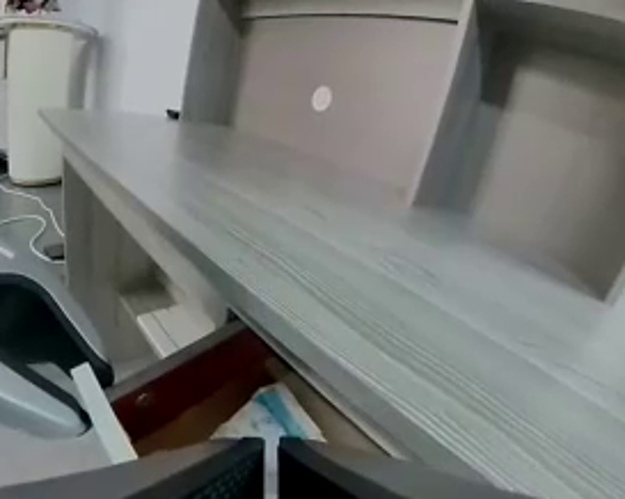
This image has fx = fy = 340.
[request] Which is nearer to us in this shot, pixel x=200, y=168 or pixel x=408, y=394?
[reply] pixel x=408, y=394
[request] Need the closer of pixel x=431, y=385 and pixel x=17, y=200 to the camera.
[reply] pixel x=431, y=385
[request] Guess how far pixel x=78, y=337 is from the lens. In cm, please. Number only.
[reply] 18.3
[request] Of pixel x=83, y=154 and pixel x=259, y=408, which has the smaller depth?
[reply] pixel x=259, y=408
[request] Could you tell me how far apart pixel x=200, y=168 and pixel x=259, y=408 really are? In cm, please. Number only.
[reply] 26.5
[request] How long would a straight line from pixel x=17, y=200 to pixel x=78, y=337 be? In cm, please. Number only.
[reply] 148.8
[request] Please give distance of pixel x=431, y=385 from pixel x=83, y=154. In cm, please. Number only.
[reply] 39.9
